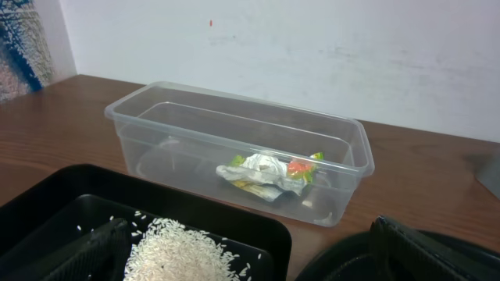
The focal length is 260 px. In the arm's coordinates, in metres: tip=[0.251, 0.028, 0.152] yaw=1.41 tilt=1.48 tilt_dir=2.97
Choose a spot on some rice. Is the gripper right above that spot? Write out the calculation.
Rice: at (176, 254)
Spot straight below the gripper: below the image
Gap right in the image ≈ -0.059 m
Gap up in the image ≈ 0.100 m
Image right, in the arm's axes = (cos(yaw), sin(yaw)) = (cos(1.41), sin(1.41)) = (0.160, 0.987)
Image up, in the arm's axes = (-sin(yaw), cos(yaw)) = (-0.987, 0.160)
Move = gap right × image right + gap up × image up = -0.059 × (0.160, 0.987) + 0.100 × (-0.987, 0.160) = (-0.108, -0.042) m
New position = tip + move = (0.251, 0.028) + (-0.108, -0.042) = (0.143, -0.014) m
Distance to move = √((-0.108)² + (-0.042)²) = 0.116 m
Lined up (within 0.02 m)? 0.116 ≥ 0.02, so no
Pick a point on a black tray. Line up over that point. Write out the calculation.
Black tray: at (87, 193)
Spot straight below the gripper: below the image
Gap right in the image ≈ -0.188 m
Gap up in the image ≈ 0.170 m
Image right, in the arm's axes = (cos(yaw), sin(yaw)) = (cos(1.41), sin(1.41)) = (0.160, 0.987)
Image up, in the arm's axes = (-sin(yaw), cos(yaw)) = (-0.987, 0.160)
Move = gap right × image right + gap up × image up = -0.188 × (0.160, 0.987) + 0.170 × (-0.987, 0.160) = (-0.198, -0.158) m
New position = tip + move = (0.251, 0.028) + (-0.198, -0.158) = (0.053, -0.130) m
Distance to move = √((-0.198)² + (-0.158)²) = 0.253 m
Lined up before moving (within 0.02 m)? 0.253 ≥ 0.02, so no
